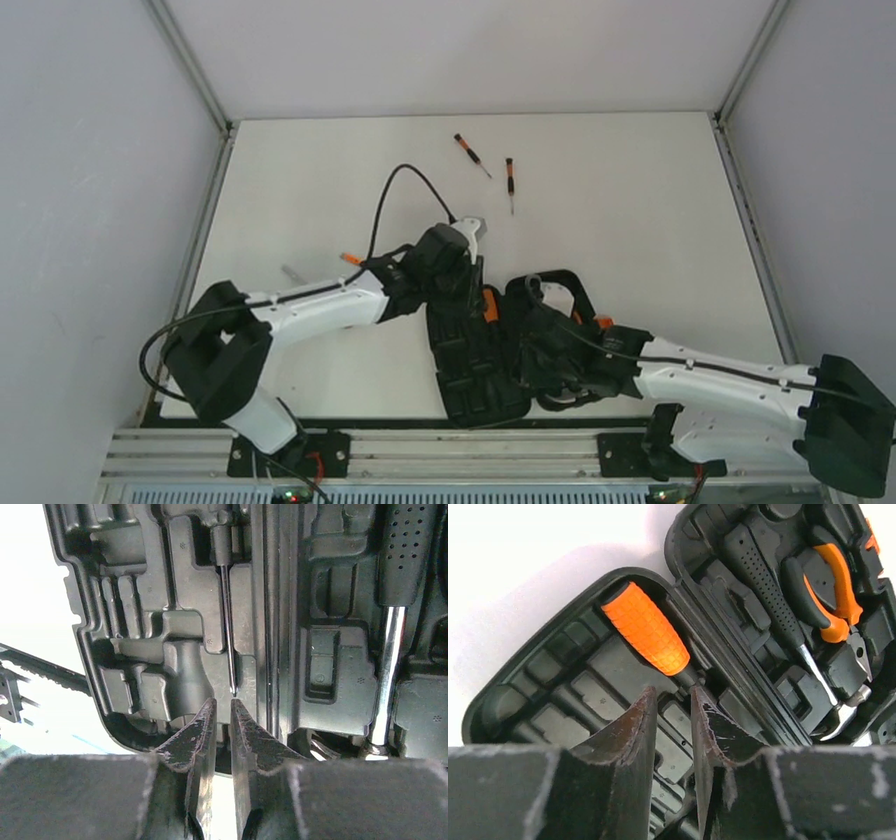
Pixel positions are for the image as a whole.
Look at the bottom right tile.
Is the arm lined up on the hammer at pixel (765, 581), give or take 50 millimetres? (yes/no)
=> No.
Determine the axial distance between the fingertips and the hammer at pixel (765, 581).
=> 98 millimetres.
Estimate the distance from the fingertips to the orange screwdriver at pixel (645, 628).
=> 47 millimetres.
